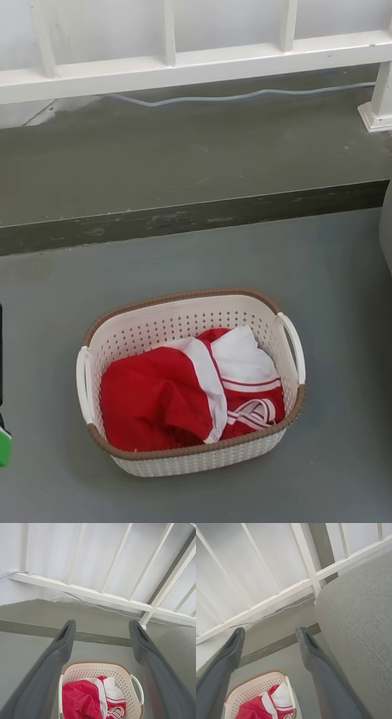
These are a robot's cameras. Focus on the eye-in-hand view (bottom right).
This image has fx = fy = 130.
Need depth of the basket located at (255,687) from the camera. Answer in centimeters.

55.2 centimeters

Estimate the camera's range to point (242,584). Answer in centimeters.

89.9 centimeters

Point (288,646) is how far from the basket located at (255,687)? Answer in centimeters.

30.0 centimeters

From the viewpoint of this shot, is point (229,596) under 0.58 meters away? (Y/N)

N

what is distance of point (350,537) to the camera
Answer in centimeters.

79.9 centimeters

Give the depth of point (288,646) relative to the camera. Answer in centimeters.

78.7 centimeters

